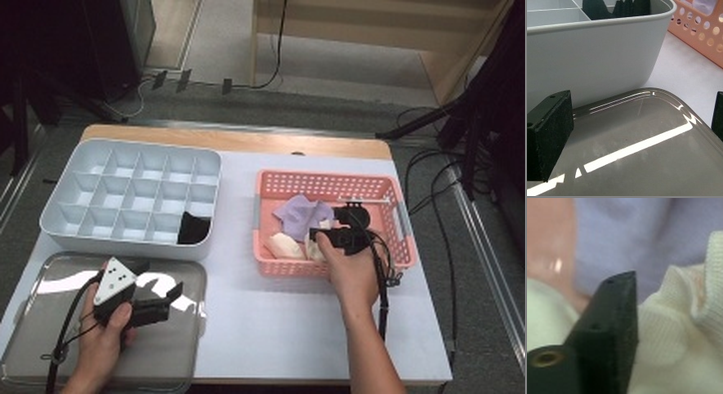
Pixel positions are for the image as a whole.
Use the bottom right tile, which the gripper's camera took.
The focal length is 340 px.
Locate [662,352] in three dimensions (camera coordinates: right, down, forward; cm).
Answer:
(1.1, 1.6, 9.9)

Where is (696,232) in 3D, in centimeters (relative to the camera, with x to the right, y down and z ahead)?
(2.7, -2.4, 12.7)

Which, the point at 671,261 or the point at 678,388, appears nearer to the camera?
the point at 678,388

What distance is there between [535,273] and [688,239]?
86mm

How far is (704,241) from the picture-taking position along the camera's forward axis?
12.8 centimetres

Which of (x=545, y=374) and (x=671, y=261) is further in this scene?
(x=671, y=261)

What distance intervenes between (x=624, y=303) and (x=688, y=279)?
0.092 feet

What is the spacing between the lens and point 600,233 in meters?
0.151

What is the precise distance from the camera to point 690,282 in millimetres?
104

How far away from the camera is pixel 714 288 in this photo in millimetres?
94

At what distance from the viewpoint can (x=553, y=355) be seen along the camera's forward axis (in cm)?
7.2

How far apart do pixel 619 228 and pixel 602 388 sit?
85 mm

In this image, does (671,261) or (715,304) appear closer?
(715,304)

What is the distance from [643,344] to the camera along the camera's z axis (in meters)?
0.100

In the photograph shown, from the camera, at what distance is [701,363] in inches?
3.80

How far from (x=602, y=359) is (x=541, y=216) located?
5.25 inches

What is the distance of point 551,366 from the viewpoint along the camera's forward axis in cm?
6.9

